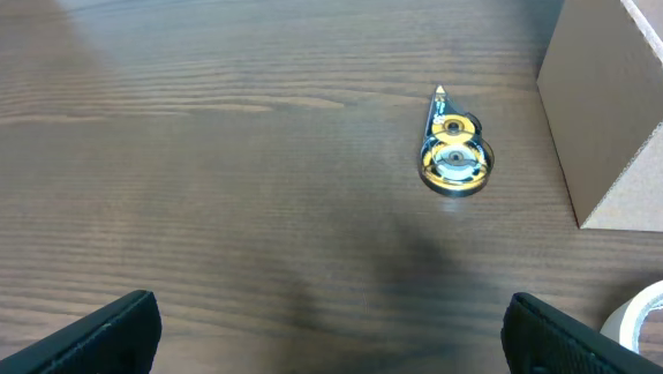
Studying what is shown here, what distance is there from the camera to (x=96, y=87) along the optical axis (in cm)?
37.0

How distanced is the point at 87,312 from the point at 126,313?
0.183 meters

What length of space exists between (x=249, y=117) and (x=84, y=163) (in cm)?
14.1

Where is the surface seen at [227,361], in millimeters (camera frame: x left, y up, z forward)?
(55, -93, 199)

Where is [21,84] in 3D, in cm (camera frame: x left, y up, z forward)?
(33.2, 10.9, 39.1)

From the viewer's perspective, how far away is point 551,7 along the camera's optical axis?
351 millimetres

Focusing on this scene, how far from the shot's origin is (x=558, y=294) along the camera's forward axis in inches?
7.81

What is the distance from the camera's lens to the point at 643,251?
206 mm

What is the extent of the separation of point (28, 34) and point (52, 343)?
0.561 metres

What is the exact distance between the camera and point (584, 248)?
21.1 centimetres

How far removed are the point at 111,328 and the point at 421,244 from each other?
17.9cm

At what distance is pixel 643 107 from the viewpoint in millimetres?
159

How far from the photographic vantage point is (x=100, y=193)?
28.3 centimetres

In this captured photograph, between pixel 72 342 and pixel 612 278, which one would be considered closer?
pixel 72 342

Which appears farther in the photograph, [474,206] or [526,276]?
[474,206]

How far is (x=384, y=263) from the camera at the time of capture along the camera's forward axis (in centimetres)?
22.1

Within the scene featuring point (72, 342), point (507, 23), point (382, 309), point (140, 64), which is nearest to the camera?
point (72, 342)

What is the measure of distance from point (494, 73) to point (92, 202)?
0.332 m

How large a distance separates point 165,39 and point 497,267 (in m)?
0.397

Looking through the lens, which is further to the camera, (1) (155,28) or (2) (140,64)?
(1) (155,28)

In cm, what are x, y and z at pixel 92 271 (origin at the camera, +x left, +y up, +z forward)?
(15.6, -5.5, 24.2)

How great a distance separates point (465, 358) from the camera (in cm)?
18.7

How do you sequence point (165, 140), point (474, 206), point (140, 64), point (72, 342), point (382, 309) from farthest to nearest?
point (140, 64)
point (165, 140)
point (474, 206)
point (382, 309)
point (72, 342)
